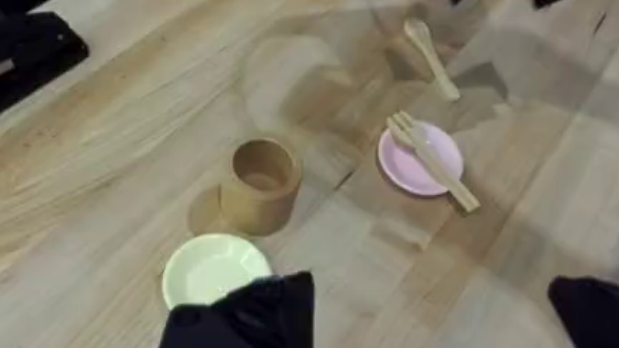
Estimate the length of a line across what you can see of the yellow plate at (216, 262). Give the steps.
True size ≈ 7.4 cm
Edge pixels: (162, 290), (253, 246)
Apparent size = √((253 − 162)² + (290 − 246)²) = 101 px
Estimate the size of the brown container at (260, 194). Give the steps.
True size ≈ 7.2 cm
Edge pixels: (244, 231), (277, 142)
Apparent size = √((277 − 244)² + (231 − 142)²) = 95 px
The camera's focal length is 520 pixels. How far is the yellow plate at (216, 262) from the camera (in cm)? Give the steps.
Distance = focal length × true size ÷ apparent size = 520 × 7.4 ÷ 101 = 38.1 cm
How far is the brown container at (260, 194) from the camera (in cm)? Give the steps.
Distance = focal length × true size ÷ apparent size = 520 × 7.2 ÷ 95 = 39.4 cm
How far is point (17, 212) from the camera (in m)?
0.386
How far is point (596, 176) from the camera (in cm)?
51.2
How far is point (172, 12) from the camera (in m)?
0.499
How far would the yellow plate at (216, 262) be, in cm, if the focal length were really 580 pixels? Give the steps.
Distance = focal length × true size ÷ apparent size = 580 × 7.4 ÷ 101 = 42.5 cm
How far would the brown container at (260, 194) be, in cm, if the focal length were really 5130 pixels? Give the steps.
Distance = focal length × true size ÷ apparent size = 5130 × 7.2 ÷ 95 = 388.8 cm
